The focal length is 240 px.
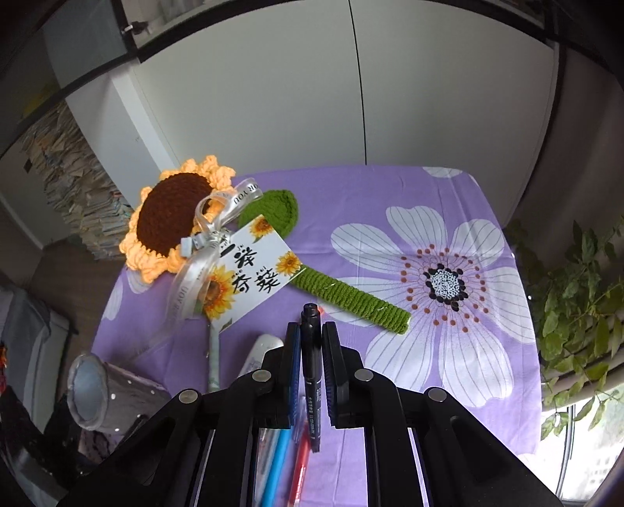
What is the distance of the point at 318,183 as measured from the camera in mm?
342

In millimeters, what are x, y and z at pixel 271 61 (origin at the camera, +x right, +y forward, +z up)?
(-80, 357, 424)

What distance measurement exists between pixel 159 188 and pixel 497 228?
17.96 inches

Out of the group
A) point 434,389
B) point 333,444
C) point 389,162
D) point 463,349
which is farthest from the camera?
point 389,162

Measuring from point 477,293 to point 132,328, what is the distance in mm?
427

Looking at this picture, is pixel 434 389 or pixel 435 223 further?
pixel 435 223

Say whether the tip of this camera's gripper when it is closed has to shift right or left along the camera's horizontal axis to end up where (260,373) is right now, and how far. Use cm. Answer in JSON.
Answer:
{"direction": "left", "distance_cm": 1.9}

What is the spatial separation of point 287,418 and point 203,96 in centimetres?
62.3

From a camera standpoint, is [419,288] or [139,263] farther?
[139,263]

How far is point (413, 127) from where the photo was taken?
457 millimetres

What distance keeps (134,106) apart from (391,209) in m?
0.647

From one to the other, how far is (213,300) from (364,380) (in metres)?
0.195

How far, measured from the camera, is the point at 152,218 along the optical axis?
0.853 ft

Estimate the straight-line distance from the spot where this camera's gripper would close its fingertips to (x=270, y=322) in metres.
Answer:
0.114

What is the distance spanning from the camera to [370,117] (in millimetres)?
457

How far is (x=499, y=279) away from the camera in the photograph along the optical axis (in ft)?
0.690

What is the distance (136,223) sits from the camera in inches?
12.00

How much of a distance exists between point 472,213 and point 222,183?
0.345 metres

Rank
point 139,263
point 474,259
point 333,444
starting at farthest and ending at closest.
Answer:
point 139,263 > point 474,259 > point 333,444

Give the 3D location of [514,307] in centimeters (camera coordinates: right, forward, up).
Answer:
(22.0, 18.7, -4.3)

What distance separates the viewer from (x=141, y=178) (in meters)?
0.552

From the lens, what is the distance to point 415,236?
0.262m

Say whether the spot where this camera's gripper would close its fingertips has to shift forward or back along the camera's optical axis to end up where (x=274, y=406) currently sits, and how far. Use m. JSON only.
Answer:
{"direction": "back", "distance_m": 0.060}

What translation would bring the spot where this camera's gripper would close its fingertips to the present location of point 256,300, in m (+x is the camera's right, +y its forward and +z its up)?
(-0.052, 0.095, 0.004)

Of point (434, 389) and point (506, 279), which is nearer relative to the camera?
point (434, 389)

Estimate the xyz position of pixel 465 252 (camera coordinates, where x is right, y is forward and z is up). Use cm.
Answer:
(17.9, 23.7, 1.7)

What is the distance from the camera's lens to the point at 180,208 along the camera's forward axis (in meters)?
0.267
